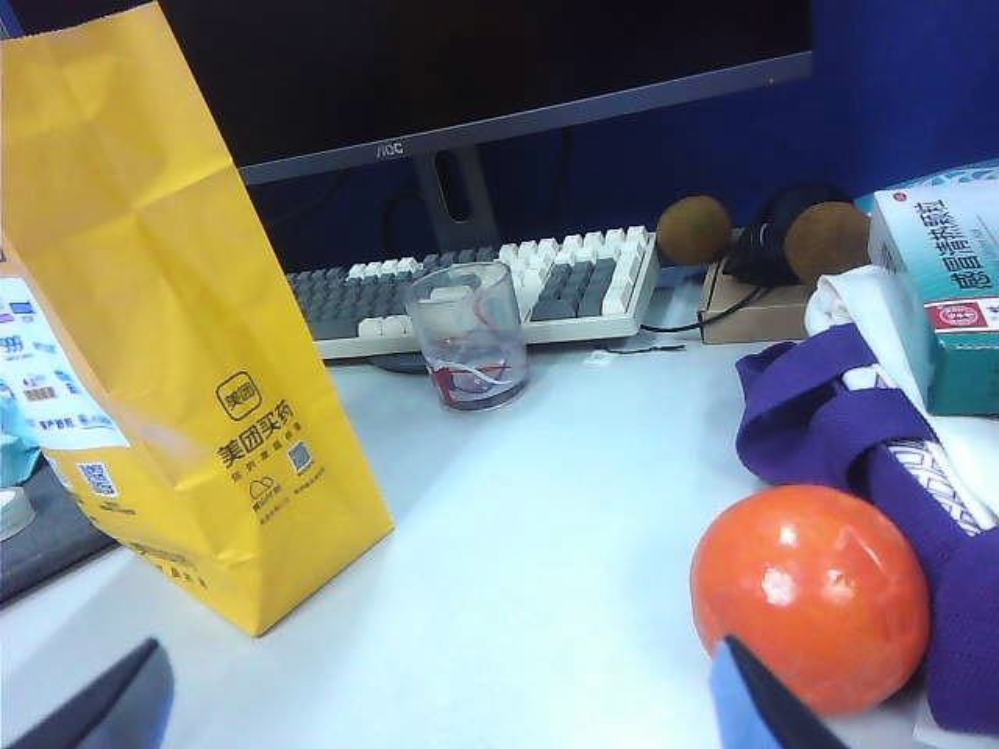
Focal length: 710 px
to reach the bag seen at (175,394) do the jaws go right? No.
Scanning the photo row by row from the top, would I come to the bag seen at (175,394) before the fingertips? Yes.
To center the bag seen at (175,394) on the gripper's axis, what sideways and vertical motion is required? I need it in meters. Left: 0.142 m, down: 0.091 m.
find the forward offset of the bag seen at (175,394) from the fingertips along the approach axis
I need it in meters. 0.199 m.
